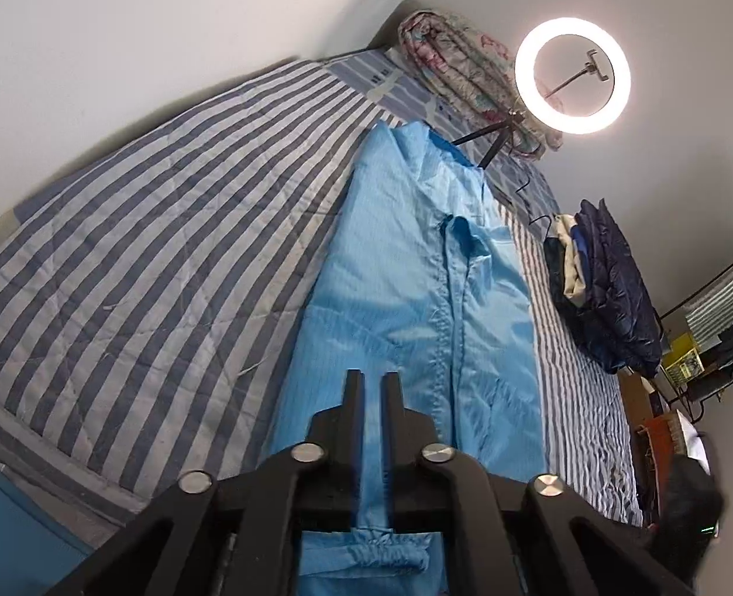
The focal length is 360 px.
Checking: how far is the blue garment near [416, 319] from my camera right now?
about 35.8 cm
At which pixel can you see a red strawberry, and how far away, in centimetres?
no red strawberry in view
